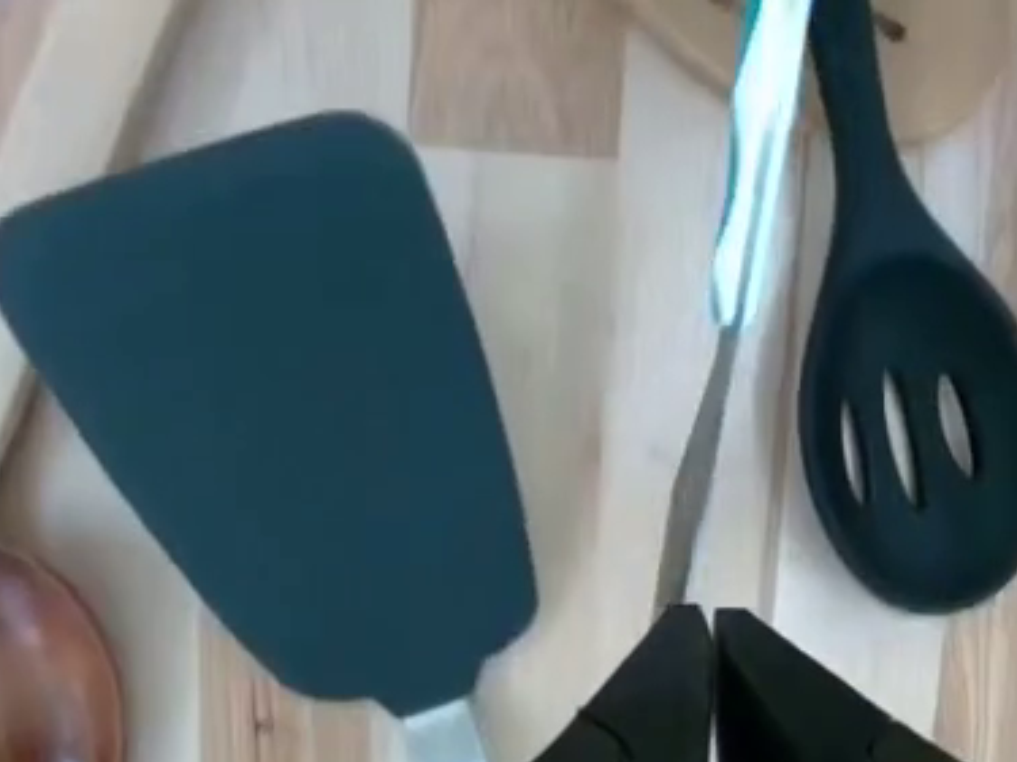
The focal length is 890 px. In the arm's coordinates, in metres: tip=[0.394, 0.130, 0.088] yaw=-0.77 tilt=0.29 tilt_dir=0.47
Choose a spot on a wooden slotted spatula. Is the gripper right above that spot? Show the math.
Wooden slotted spatula: pixel (104, 39)
Going straight down, the gripper lands at: (633, 533)
Offset right in the picture ≈ -0.112 m
Offset up in the picture ≈ 0.105 m
Picture right, in the arm's axes = (cos(yaw), sin(yaw)) = (cos(-0.77), sin(-0.77)) = (0.718, -0.696)
Picture up, in the arm's axes = (-sin(yaw), cos(yaw)) = (0.696, 0.718)
Move = offset right * picture right + offset up * picture up = -0.112 * (0.718, -0.696) + 0.105 * (0.696, 0.718) = (-0.007, 0.153) m
Target = tip + move = (0.394, 0.130) + (-0.007, 0.153) = (0.387, 0.283) m
Distance to move = sqrt((-0.007)^2 + 0.153^2) = 0.153 m
Lined up (within 0.02 m)? 0.153 >= 0.02, so no
